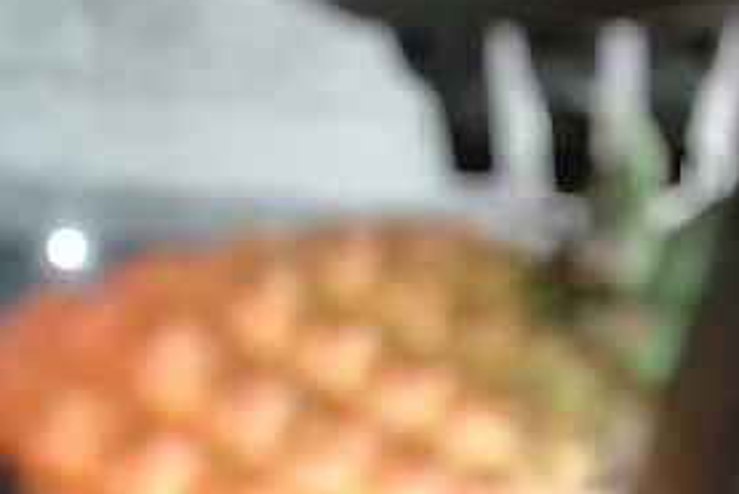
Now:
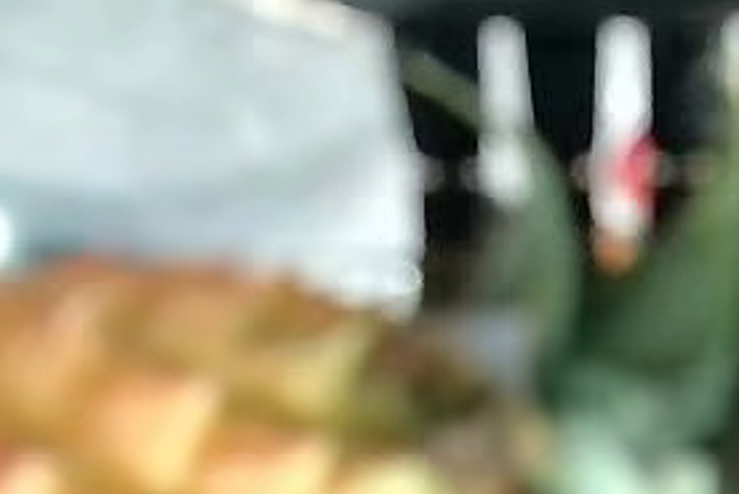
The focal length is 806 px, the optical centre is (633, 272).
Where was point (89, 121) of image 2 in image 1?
[396, 147]
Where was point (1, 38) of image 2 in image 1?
[325, 89]
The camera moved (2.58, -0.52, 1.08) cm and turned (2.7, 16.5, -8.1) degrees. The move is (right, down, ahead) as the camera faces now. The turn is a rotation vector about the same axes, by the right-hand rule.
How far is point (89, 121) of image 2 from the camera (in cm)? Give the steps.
Same point in image 1: (396, 147)
Lens distortion: small
Without the rotation = (396, 147) rotated by (-2.7, -16.5, 8.1) degrees = (137, 117)
Parallax in x = 137 − 89 = 48 px
Pixels from centre = 137 − 633 = -496 px
Depth = (focal length × move right − pixels from centre × move ahead) ÷ parallax = (806 × 2.58 − (-496) × 1.08) ÷ 48 = (2079.48 − (-535.68)) ÷ 48 = 2615.16 ÷ 48 = 54.5 cm
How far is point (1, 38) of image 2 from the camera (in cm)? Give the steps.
Same point in image 1: (325, 89)
Lens distortion: small
Without the rotation = (325, 89) rotated by (-2.7, -16.5, 8.1) degrees = (57, 36)
Parallax in x = 57 − 1 = 56 px
Pixels from centre = 57 − 633 = -576 px
Depth = (focal length × move right − pixels from centre × move ahead) ÷ parallax = (806 × 2.58 − (-576) × 1.08) ÷ 56 = (2079.48 − (-622.08)) ÷ 56 = 2701.56 ÷ 56 = 48.2 cm
